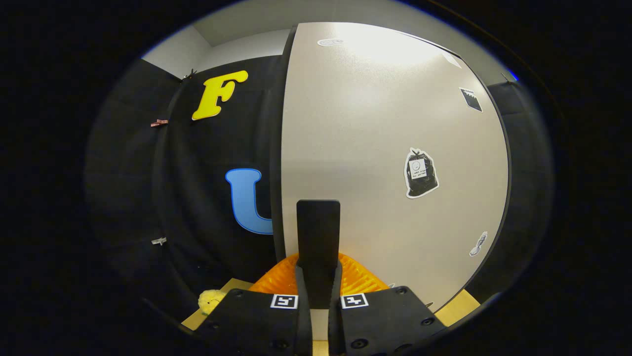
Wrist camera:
estimated depth of pixel [360, 146]: 144 mm.
estimated depth of pixel [185, 167]: 536 mm.
true distance pixel [335, 164] to pixel [210, 167]: 636 mm.
pixel [210, 167] z-depth: 564 mm.
range to pixel [216, 197]: 573 mm.
distance from camera to pixel [366, 214]: 148 mm.
